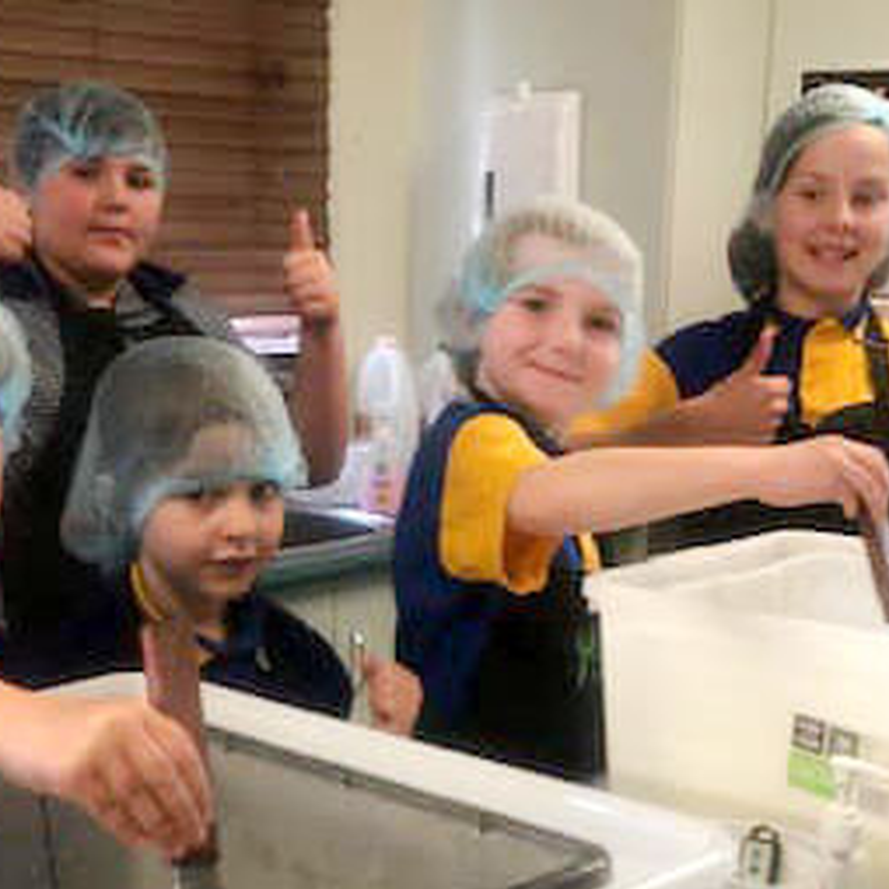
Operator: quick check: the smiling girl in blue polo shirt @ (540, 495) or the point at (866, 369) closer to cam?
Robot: The smiling girl in blue polo shirt @ (540, 495).
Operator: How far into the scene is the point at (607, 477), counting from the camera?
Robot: 1.94 metres.
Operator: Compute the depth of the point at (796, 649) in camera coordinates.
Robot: 1.74 metres.
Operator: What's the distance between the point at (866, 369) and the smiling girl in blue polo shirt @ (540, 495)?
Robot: 0.81 metres.
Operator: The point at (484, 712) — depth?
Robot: 2.17 metres.
